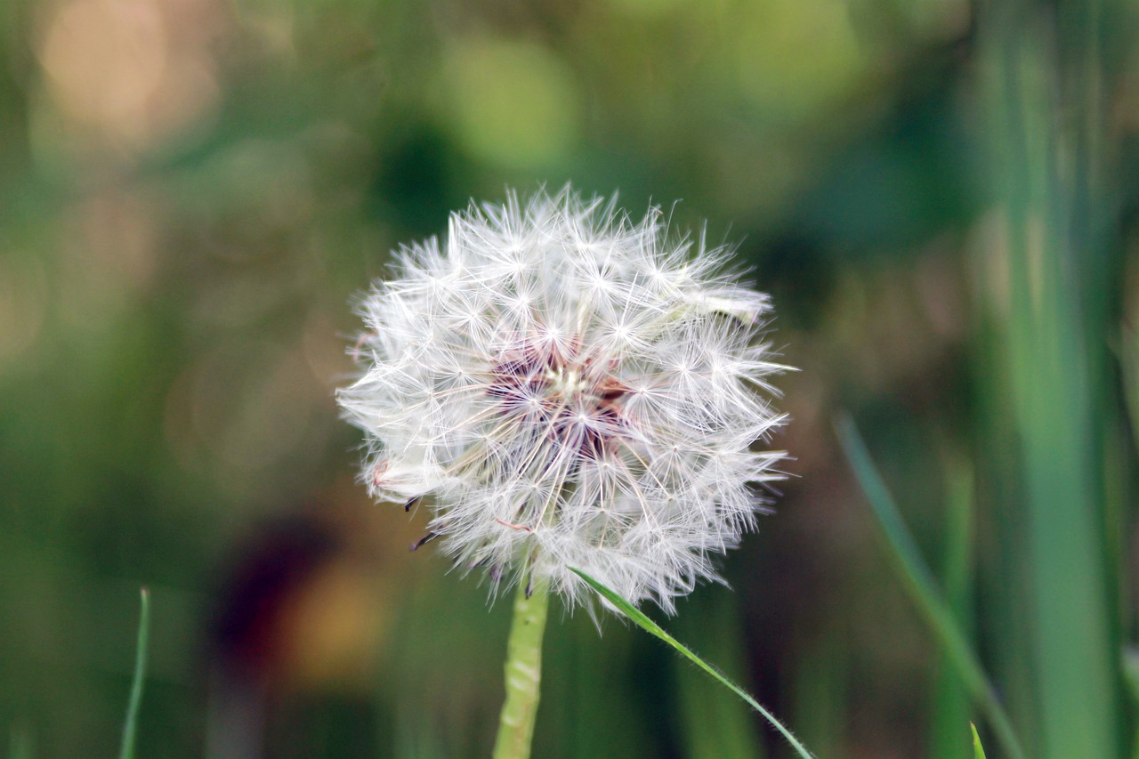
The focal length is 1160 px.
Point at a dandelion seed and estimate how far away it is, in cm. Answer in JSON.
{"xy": [569, 397], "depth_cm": 10.8}
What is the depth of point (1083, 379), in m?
0.10
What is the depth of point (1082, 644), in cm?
8.9
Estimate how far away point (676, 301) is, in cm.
11.1
